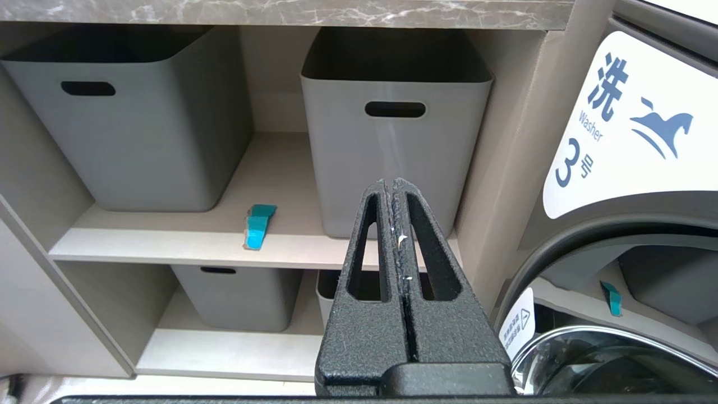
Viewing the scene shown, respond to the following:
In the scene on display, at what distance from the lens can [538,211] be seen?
0.364 metres

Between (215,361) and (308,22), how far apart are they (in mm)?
839

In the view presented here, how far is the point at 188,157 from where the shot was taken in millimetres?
618

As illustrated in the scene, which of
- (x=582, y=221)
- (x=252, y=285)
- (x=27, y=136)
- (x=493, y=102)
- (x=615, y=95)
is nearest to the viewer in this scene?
(x=615, y=95)

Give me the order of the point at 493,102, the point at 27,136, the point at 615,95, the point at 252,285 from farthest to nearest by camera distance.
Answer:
the point at 252,285, the point at 27,136, the point at 493,102, the point at 615,95

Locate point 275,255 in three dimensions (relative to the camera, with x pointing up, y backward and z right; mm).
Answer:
(-89, -631, -151)

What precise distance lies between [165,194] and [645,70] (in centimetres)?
69.8

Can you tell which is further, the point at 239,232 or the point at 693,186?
the point at 239,232

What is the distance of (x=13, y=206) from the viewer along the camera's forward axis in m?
0.554

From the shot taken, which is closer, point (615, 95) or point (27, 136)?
point (615, 95)

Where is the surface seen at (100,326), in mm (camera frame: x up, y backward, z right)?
(-254, -744, -545)

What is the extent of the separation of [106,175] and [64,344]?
1.389 ft

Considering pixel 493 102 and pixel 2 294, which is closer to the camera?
pixel 493 102

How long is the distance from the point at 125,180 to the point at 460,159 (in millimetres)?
577

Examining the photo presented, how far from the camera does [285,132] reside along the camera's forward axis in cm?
91.2

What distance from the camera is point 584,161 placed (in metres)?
0.284

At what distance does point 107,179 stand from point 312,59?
428 millimetres

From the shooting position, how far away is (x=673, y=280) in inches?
17.44

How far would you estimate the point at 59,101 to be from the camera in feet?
1.768

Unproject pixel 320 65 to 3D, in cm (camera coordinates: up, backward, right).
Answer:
(23.1, -60.5, -7.0)

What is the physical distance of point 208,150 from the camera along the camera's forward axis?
66.3cm

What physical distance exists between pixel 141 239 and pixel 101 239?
7.0cm

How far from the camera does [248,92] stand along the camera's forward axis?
2.782 feet
